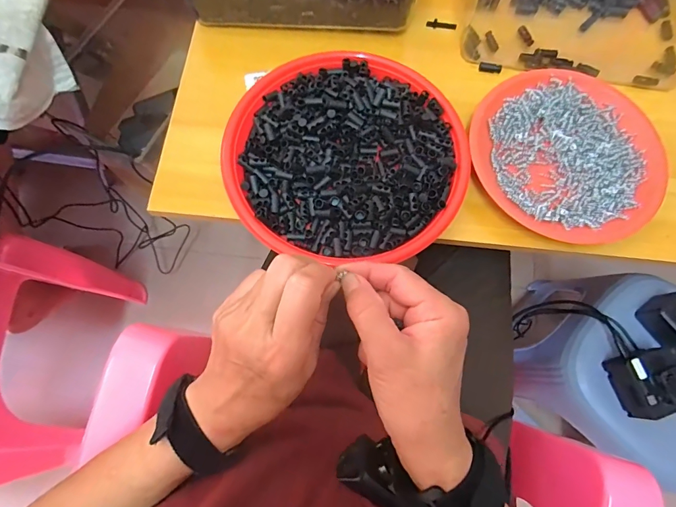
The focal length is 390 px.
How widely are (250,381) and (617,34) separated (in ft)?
1.86

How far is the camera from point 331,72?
0.42 m

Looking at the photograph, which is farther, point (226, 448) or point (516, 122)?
point (516, 122)

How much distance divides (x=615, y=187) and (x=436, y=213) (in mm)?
187

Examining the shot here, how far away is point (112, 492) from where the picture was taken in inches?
9.88

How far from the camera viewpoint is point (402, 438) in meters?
0.22

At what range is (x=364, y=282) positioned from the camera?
0.24 m

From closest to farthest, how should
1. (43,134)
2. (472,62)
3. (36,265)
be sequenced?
1. (472,62)
2. (36,265)
3. (43,134)

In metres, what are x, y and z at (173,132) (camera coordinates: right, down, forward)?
(-0.178, -0.132, 0.418)

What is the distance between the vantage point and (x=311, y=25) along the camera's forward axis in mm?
454

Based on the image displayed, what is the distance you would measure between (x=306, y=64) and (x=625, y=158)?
1.138ft

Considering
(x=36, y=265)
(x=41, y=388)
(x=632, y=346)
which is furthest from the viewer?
(x=41, y=388)

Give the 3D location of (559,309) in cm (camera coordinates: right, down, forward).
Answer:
(36.0, 9.2, 62.7)

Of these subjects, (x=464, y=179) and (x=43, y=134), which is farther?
(x=43, y=134)

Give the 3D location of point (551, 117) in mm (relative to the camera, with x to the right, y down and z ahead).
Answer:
(230, -147, 416)

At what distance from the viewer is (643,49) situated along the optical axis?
18.07 inches

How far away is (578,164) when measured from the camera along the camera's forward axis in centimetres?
40.3

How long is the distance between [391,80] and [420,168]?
11.6 cm

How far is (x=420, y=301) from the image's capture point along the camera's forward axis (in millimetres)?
235

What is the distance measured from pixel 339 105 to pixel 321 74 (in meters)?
0.06

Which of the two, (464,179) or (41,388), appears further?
(41,388)

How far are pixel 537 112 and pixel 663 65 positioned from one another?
17.9 cm

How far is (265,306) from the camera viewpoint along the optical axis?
220 mm
